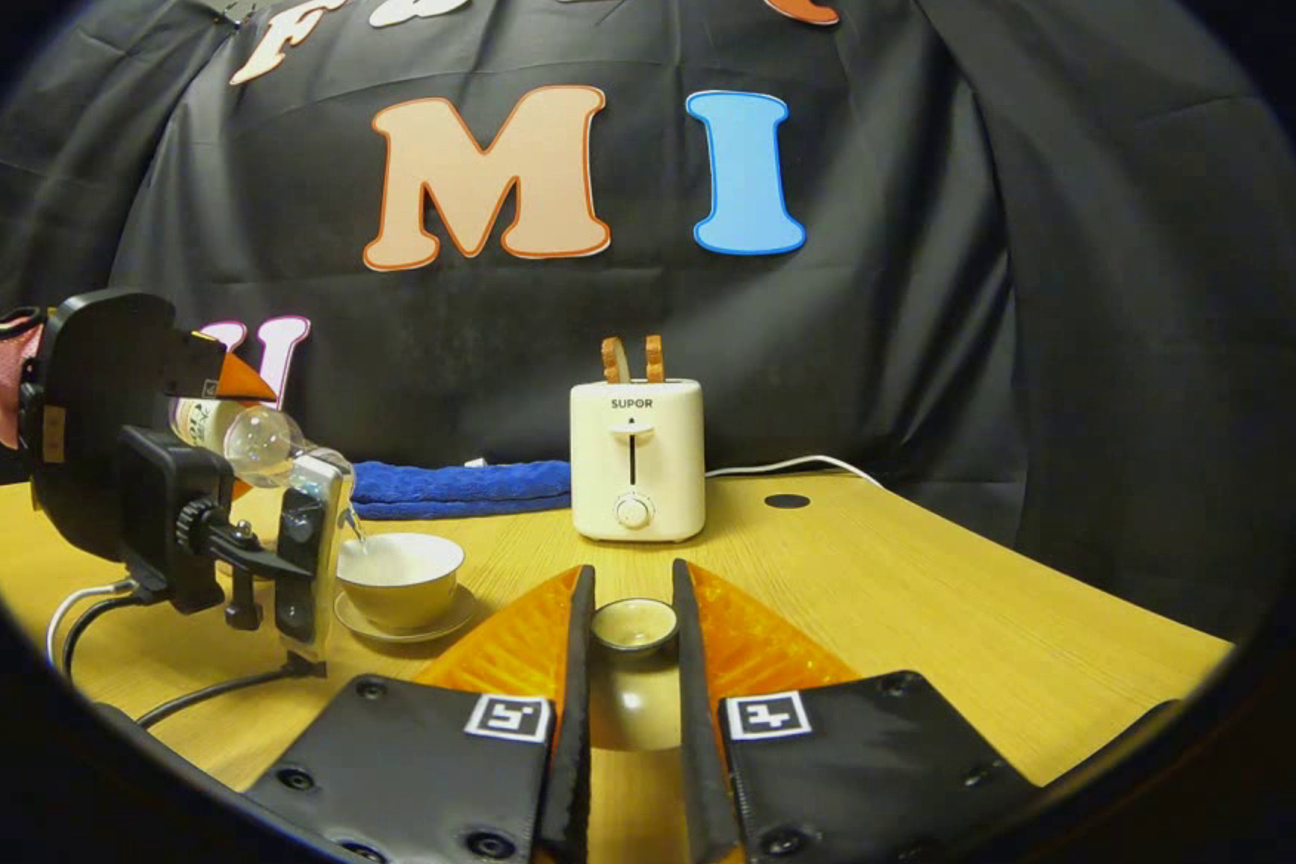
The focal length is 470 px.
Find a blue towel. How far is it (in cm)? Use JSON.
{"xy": [404, 491], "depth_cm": 49.2}
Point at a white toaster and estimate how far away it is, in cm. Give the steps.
Location: (633, 417)
Edges: (571, 463), (703, 459)
Span in pixels = √((703 - 571)² + (463 - 459)²) = 132 px
Physical span ≈ 12.5 cm
Depth = focal length × physical span / span in pixels = 470 × 12.5 / 132 = 44.5 cm
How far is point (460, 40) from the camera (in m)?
0.669
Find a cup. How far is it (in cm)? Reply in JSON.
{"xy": [397, 570], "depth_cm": 23.5}
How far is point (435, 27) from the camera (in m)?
0.668
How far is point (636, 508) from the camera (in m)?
0.409
